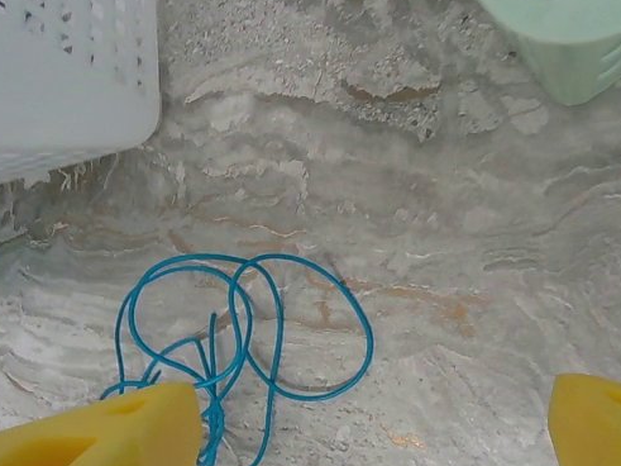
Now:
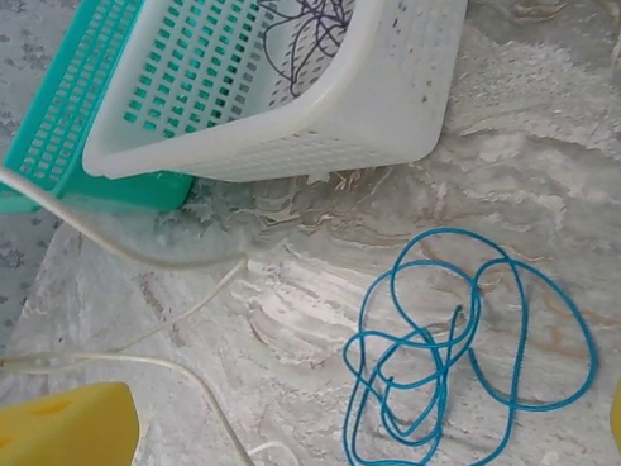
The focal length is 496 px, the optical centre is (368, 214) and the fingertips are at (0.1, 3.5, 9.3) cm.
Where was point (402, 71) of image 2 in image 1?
[68, 46]
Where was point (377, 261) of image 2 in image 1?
[131, 267]
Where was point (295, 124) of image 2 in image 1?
out of view
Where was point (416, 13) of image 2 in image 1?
out of view
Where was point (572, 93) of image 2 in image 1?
[290, 38]
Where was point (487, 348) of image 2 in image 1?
[264, 339]
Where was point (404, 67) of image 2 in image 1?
[68, 41]
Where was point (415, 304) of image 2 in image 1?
[183, 308]
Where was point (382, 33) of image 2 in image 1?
[8, 7]
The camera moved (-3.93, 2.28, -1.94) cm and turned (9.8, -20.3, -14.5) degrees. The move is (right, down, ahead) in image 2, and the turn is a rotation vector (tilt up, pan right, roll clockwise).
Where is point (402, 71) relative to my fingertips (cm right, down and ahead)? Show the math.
Same point in image 1: (68, 46)
Lens distortion: small
Corrected for the turn = (68, 46) rotated by (-9.8, 20.3, 14.5) degrees = (311, 112)
Shift in x = 311 − 402 = -91 px
Pixels from centre = 311 − 368 = -57 px
Depth = (focal length × move right − pixels from centre × move ahead) ÷ shift = (496 × (-3.93) − (-57) × (-1.94)) ÷ (-91) = (-1949.28 − 110.58) ÷ (-91) = -2059.86 ÷ (-91) = 22.6 cm
Right of the camera = (x − centre x) × depth ÷ focal length = (402 − 368) × 22.6 ÷ 496 = 1.5 cm
Down from the camera = (y − centre y) × depth ÷ focal length = (71 − 214) × 22.6 ÷ 496 = -6.5 cm
Offset = (right, down, depth) − fingertips = (1.5, -6.5, 22.6) − (0.1, 3.5, 9.3) = (1.4, -10.0, 13.3) cm
Would the fingertips close on that exact spot? no
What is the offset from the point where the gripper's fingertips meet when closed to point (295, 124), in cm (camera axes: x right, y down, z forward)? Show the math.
Same point in image 1: out of view, so can't triangulate
Estimated depth ≈ 17.7 cm
Right of the camera = (x − centre x) × depth ÷ focal length = (295 − 368) × 17.7 ÷ 496 = -2.6 cm
Down from the camera = (y − centre y) × depth ÷ focal length = (124 − 214) × 17.7 ÷ 496 = -3.2 cm
Offset = (right, down, depth) − fingertips = (-2.6, -3.2, 17.7) − (0.1, 3.5, 9.3) = (-2.7, -6.7, 8.4) cm
Would the fingertips close on that exact spot? no
